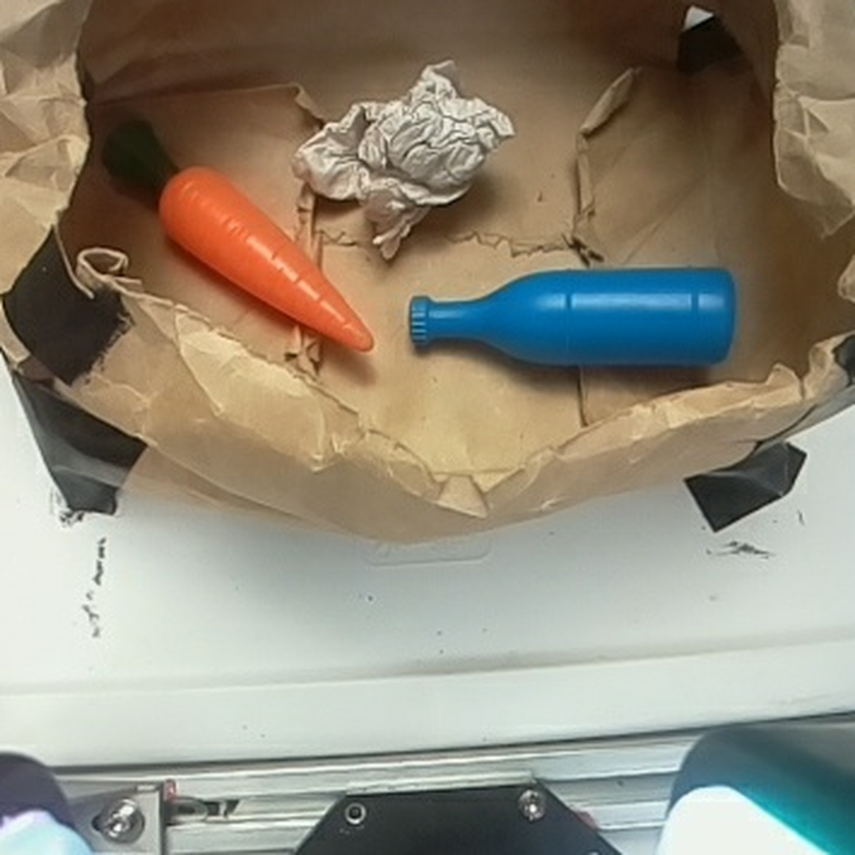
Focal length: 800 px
Measured in 3D, the distance from the carrot at <256, 256> to the white bench at <408, 637> is fourteen centimetres.
In camera coordinates, the carrot at <256, 256> has a depth of twenty-seven centimetres.
